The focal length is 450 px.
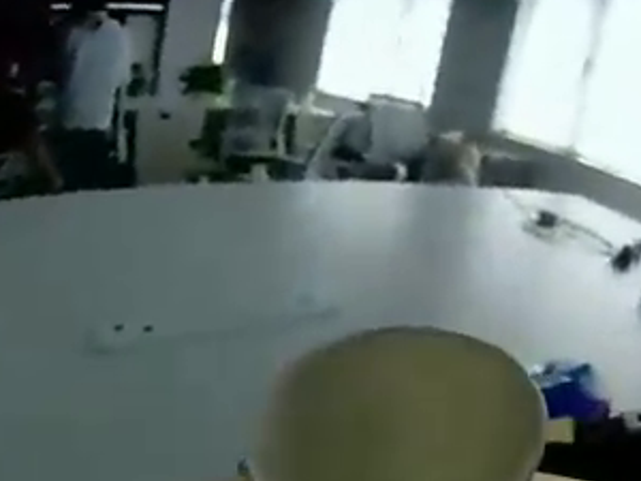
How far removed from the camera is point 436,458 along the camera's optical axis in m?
0.11

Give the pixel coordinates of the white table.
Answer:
(39,340)

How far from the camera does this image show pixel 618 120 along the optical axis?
1.98 meters

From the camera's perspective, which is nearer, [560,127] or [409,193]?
[409,193]

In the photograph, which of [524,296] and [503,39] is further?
[503,39]

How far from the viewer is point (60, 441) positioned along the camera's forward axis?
28.7cm

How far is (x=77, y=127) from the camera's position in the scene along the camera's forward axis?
2.14 m

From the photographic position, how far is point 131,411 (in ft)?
1.10

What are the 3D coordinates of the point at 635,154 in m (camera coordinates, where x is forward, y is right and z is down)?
(1.907, 1.596, -0.490)

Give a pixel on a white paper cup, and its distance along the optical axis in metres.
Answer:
(396,445), 0.121 metres

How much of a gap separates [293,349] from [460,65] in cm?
296.9

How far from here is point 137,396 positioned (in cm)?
35.3

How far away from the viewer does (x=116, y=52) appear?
2.11m

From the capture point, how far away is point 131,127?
2764 mm

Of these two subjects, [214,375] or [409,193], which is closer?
[214,375]

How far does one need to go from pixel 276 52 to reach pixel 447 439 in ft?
18.53

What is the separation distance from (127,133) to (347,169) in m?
1.52

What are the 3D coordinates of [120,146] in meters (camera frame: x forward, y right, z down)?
(2.763, -1.330, -0.638)

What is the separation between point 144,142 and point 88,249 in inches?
97.42
